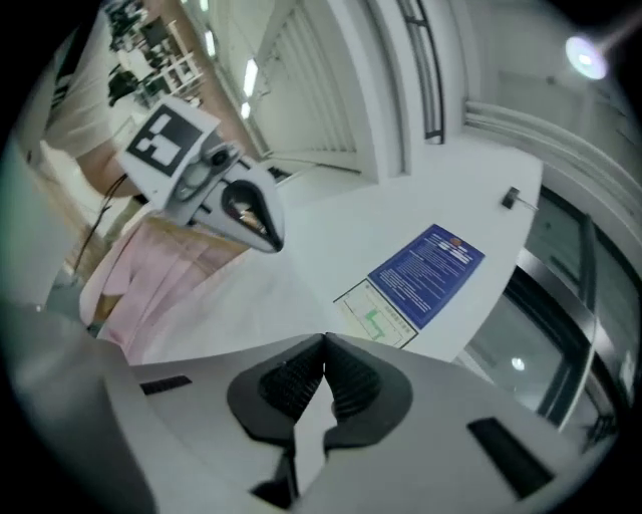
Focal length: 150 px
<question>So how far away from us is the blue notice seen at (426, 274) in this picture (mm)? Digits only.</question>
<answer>539</answer>
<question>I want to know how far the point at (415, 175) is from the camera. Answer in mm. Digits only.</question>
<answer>1019</answer>
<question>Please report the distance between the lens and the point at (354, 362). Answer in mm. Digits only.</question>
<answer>75</answer>
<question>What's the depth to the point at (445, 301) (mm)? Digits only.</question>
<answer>452</answer>
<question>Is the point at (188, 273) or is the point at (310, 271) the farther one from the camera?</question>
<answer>point at (310, 271)</answer>
